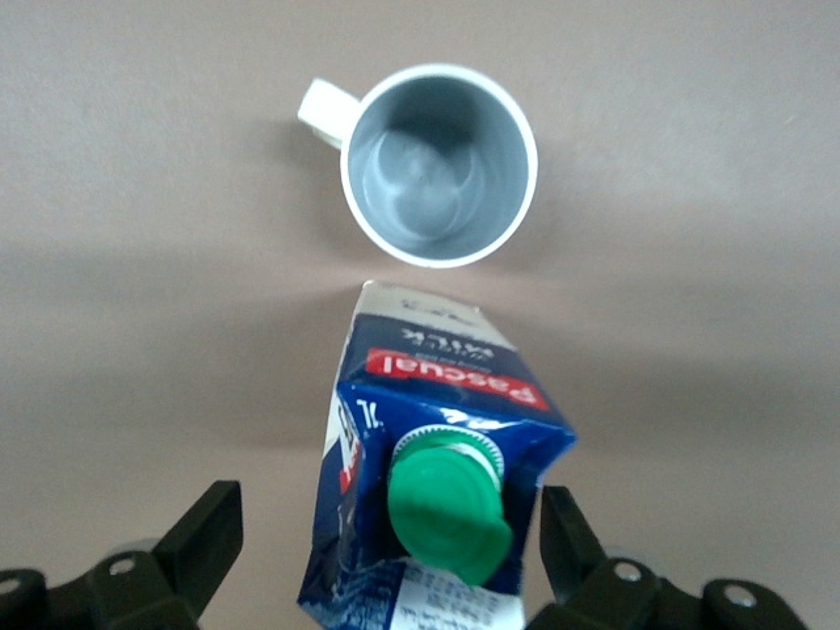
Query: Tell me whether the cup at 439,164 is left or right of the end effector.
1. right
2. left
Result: 1
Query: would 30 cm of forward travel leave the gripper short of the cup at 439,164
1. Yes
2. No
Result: 2
